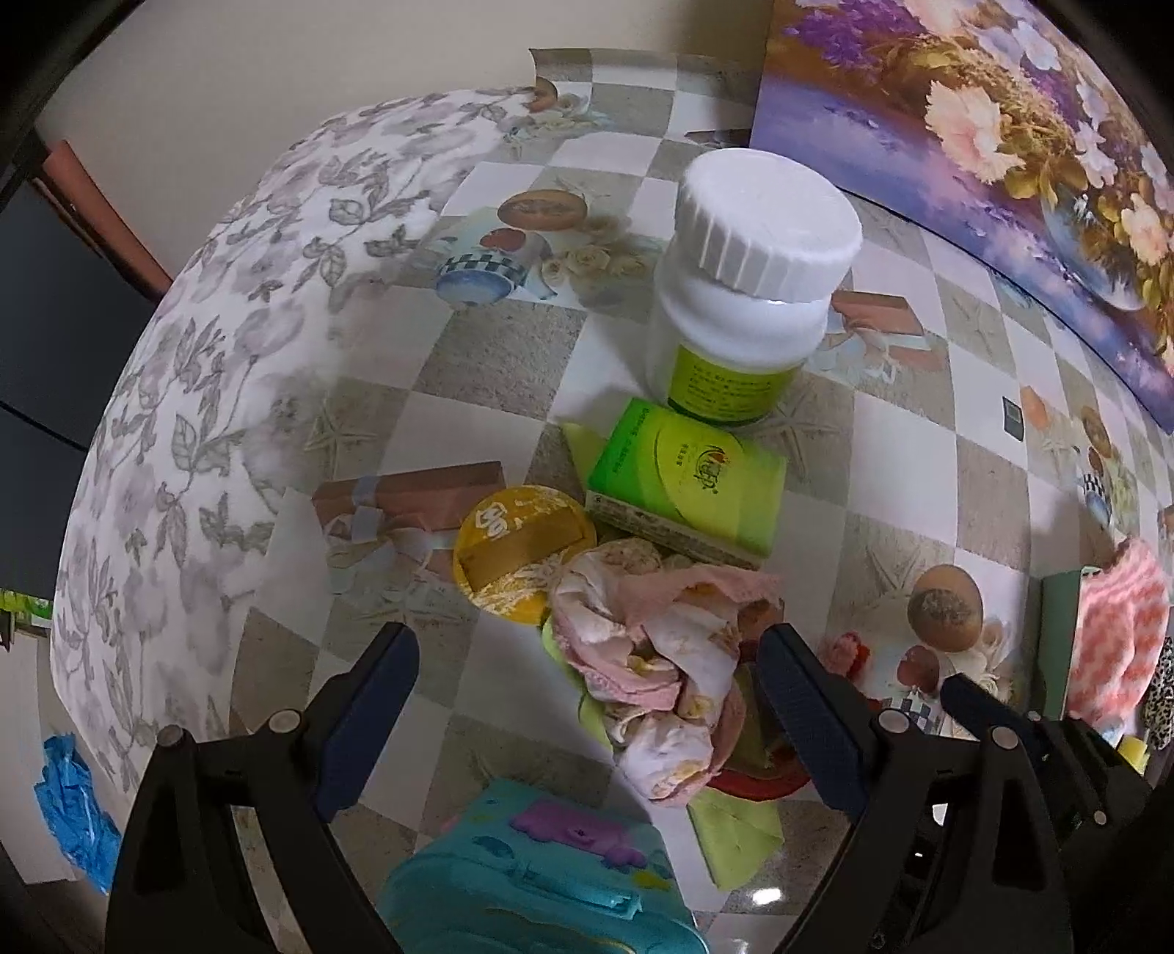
[request] Exceeds 100 mm in width: the green tissue pack? (yes/no)
[reply] No.
[request] dist the white bottle seen at (752, 266) to the green tissue pack seen at (695, 488)?
[reply] 72 mm.
[request] which is nearer, the green tissue pack or the white bottle
[reply] The white bottle.
